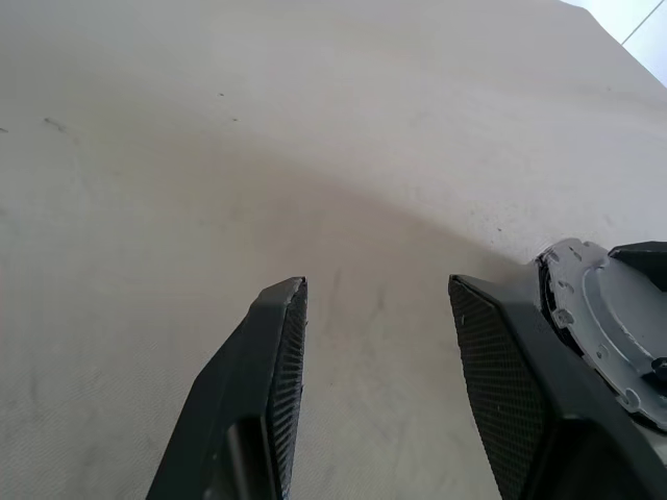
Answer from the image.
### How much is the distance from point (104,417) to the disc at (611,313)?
193 millimetres

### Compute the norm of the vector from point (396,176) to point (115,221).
160 millimetres

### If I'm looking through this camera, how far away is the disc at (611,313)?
167 millimetres

